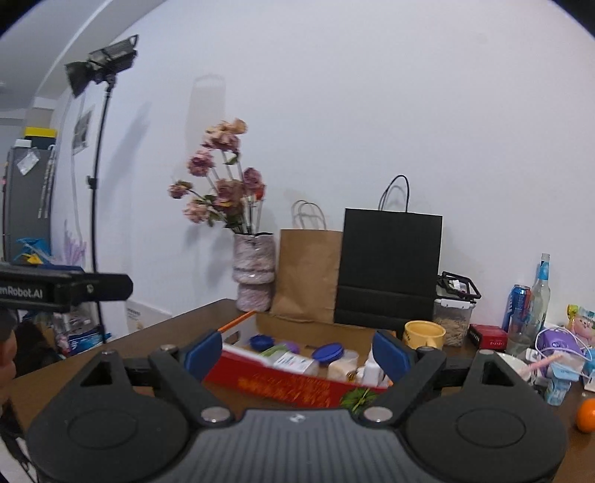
Depth-wise, the spot at 281,255 exceeds the green sprig located at 357,398 by 492 mm.
Depth-wise, of the spot at 281,42 and the spot at 151,258, the nearer is the spot at 281,42.
The z-distance from the camera to the spot at 342,184 is 782 mm.
The Euclidean distance from the spot at 150,228 to the green sprig located at 357,398 measures 1165 mm.
From the lens, the spot at 419,273 is about 622 mm away.
From the viewpoint of this photo, the spot at 150,228 is 1148 mm away.
The distance separating the spot at 342,184 and the spot at 151,59 is roughly 1362 mm.
The distance from the camera to the spot at 151,59 is 1057 mm.
